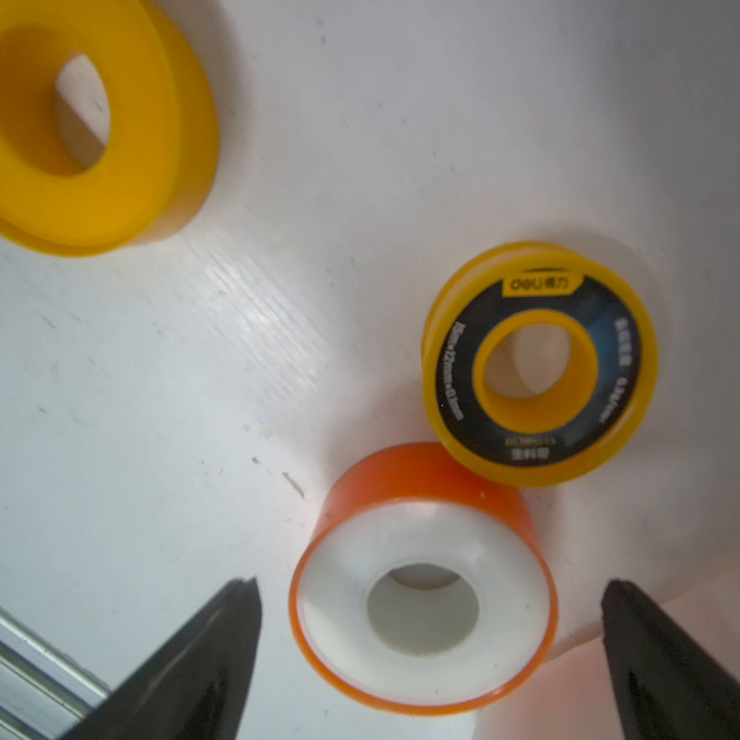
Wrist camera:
**Width of the orange-rimmed roll at 428,522 please. Measure in millimeters. Number only.**
71

